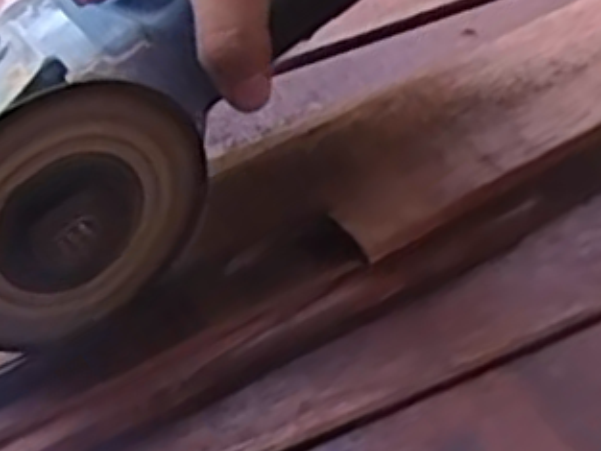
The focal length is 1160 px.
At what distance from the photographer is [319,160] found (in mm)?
449

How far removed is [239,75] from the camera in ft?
1.28

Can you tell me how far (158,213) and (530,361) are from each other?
0.487 feet

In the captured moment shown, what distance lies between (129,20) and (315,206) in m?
0.10

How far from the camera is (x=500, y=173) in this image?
45.4 centimetres

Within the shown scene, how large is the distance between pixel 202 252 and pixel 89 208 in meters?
0.07

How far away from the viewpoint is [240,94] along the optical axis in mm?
400

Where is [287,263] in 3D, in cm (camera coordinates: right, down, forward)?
(-0.5, 1.4, 43.3)

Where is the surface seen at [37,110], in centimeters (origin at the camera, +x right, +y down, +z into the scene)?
(-7.9, -3.5, 34.4)

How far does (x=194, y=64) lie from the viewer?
1.275 feet

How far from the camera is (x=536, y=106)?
47.6 centimetres

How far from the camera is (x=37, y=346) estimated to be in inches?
15.64

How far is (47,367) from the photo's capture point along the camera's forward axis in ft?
1.32

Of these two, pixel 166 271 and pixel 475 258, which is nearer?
pixel 166 271

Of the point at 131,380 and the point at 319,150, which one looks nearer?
the point at 131,380

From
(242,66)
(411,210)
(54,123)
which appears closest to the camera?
(54,123)

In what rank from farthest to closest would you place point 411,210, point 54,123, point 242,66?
1. point 411,210
2. point 242,66
3. point 54,123

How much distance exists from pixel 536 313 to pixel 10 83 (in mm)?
213

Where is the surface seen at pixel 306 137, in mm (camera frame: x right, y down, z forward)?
(2, -35, 463)

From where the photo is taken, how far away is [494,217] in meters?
0.46

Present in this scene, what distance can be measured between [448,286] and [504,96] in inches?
3.30

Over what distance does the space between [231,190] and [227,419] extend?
0.08 metres
